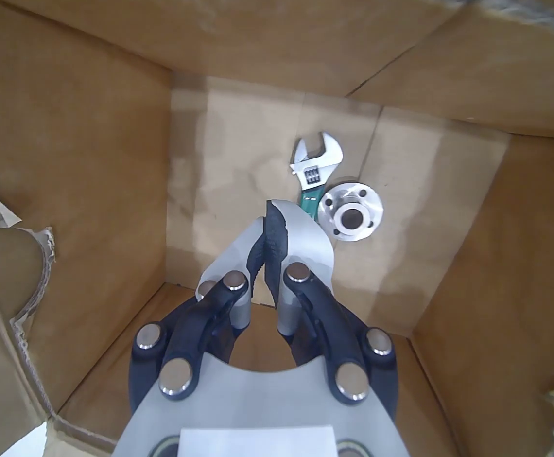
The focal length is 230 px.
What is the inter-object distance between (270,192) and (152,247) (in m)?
0.129

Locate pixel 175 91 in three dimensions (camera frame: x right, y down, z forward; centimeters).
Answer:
(-8.8, -11.7, 19.1)

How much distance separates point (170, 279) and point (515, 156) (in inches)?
13.88

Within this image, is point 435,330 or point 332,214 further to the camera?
point 435,330

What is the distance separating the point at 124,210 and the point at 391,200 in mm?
225

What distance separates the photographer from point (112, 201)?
0.160 meters

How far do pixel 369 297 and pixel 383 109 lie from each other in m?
0.184

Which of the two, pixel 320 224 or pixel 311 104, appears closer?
pixel 311 104

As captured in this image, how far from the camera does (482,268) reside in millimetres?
198

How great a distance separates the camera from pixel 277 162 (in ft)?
0.679

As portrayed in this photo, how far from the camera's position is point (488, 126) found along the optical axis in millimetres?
170

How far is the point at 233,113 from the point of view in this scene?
0.638 ft

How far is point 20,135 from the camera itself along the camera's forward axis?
9.1 cm

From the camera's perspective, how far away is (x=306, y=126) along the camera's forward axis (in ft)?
0.633

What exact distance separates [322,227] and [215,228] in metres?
0.108

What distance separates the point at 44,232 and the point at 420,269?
0.294 metres

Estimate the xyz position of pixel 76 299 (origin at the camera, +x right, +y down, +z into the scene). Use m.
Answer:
(-0.133, 0.047, 0.148)

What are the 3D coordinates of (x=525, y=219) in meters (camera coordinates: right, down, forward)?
(0.187, -0.006, 0.167)

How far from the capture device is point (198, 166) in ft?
0.707

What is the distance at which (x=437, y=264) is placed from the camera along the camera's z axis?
0.760 ft

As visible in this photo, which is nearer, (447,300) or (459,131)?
(459,131)
